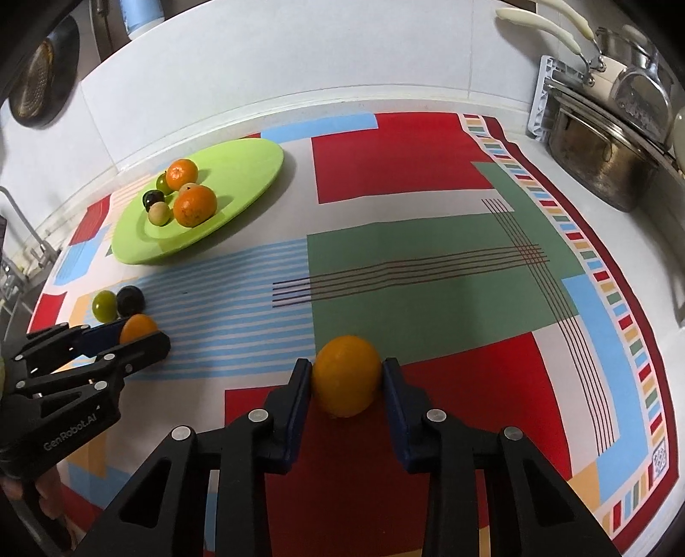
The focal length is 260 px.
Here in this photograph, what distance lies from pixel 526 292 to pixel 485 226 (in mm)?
67

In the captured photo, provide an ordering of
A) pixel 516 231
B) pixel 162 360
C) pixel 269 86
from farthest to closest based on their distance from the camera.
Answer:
pixel 269 86 → pixel 516 231 → pixel 162 360

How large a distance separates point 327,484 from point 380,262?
0.135 m

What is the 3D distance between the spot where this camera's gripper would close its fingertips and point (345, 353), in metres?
0.024

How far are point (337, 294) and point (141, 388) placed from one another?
152 mm

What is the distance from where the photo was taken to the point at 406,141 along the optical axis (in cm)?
27.3

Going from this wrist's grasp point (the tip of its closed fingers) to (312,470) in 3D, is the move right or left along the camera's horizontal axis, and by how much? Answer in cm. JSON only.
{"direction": "left", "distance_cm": 1.7}

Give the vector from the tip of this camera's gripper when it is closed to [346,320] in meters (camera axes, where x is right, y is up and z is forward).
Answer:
(-0.001, 0.022, 0.022)

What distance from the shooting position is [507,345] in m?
0.132

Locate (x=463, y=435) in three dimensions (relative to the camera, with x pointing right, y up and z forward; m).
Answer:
(0.035, -0.042, 0.065)

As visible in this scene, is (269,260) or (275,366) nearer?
(275,366)

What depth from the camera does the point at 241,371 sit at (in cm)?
13.7

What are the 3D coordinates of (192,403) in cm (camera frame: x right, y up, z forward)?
(-9.0, -6.4, 12.6)

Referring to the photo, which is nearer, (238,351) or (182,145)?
(238,351)

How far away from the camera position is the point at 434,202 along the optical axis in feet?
0.678

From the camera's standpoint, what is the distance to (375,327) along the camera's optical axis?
147 millimetres

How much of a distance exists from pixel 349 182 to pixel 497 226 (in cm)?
13.7

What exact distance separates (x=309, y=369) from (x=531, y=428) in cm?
12.3

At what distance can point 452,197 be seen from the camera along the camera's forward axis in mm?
210

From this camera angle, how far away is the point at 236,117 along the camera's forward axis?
28.2 centimetres

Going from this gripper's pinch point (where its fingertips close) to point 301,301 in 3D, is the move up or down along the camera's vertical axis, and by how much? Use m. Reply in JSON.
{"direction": "up", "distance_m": 0.032}

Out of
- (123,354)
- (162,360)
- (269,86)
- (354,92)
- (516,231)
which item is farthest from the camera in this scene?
(354,92)

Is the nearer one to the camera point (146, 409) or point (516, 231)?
point (146, 409)

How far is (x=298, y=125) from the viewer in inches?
11.72

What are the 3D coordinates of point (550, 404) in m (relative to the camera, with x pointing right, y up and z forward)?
(0.117, -0.063, 0.108)

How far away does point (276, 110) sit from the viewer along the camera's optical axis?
28.3 cm

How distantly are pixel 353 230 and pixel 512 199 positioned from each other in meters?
0.165
